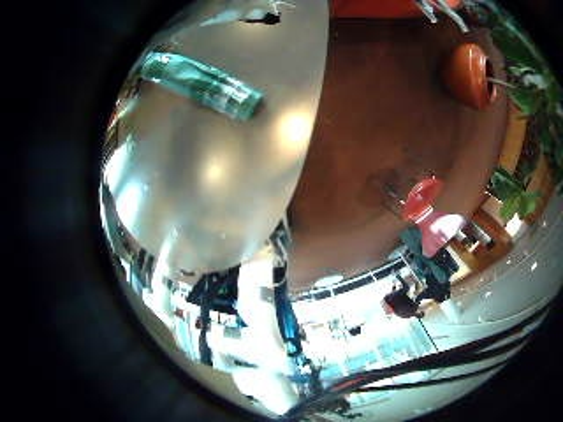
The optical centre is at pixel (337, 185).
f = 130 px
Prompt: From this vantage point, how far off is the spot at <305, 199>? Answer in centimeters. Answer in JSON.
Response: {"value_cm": 116}

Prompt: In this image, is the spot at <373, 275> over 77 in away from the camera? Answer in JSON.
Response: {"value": true}

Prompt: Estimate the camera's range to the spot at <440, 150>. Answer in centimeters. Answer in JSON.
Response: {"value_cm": 136}

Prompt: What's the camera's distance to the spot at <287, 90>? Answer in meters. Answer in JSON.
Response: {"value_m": 0.12}

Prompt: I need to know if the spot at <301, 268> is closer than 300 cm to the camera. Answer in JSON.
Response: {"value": true}

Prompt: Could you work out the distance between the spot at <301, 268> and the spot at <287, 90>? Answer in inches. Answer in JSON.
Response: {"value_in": 88}

